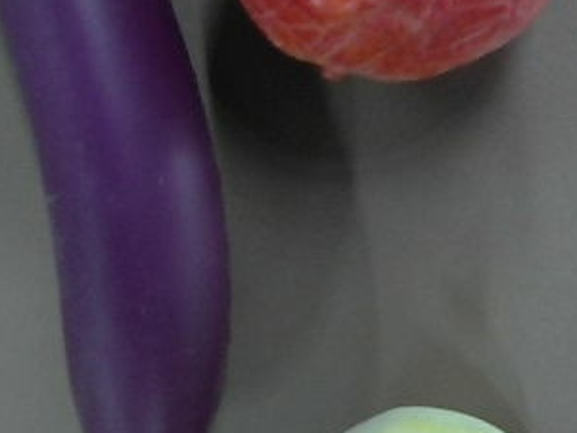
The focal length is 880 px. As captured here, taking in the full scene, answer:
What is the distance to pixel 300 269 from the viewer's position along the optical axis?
24.0cm

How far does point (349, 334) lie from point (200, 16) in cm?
9.4

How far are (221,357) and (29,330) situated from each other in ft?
0.200

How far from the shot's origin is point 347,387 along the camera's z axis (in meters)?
0.243

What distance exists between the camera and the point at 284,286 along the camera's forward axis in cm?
24.1

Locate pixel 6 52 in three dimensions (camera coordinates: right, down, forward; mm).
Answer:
(-76, -45, 243)

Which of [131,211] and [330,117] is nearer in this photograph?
[131,211]

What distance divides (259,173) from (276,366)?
0.053 m

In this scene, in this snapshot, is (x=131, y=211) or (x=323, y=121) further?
(x=323, y=121)

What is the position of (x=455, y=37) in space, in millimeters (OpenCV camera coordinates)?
(33, -35, 169)

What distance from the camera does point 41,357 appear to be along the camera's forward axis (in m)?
0.255

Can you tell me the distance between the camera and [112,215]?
8.19 inches

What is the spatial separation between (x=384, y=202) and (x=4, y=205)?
4.09 inches

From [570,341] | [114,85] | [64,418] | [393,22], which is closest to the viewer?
[393,22]

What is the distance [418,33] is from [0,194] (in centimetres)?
13.5

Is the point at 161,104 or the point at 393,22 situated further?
the point at 161,104

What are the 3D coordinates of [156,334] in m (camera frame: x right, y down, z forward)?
(-0.031, 0.027, 0.213)

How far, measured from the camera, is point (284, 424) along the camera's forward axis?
9.73 inches

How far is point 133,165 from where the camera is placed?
8.11 inches

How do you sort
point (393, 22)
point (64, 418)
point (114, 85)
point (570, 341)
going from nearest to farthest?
point (393, 22)
point (114, 85)
point (570, 341)
point (64, 418)

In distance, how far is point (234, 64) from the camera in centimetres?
23.4

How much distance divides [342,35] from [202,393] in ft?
0.325

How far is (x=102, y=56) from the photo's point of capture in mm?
203
